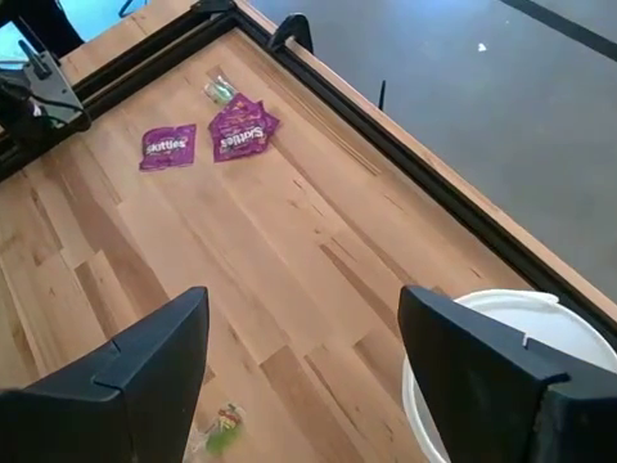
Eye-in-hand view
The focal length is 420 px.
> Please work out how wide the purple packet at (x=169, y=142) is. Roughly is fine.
About 8 cm.
